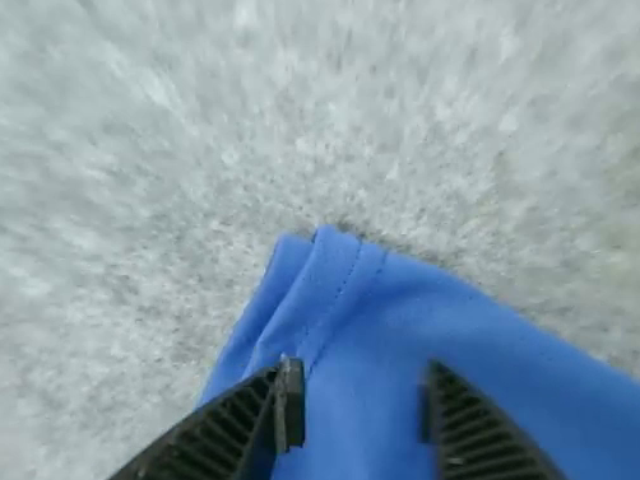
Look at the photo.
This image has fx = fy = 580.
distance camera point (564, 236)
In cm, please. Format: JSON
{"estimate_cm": 15.7}
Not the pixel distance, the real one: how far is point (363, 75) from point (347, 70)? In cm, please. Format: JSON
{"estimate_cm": 0.5}
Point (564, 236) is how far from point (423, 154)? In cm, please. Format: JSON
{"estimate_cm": 4.4}
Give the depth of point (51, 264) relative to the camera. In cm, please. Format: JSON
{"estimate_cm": 15.6}
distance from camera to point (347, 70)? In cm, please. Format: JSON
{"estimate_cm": 15.3}
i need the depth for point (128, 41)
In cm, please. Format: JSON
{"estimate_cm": 15.1}
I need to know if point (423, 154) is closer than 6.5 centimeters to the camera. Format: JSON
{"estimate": false}
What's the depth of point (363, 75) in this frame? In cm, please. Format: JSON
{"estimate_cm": 15.3}
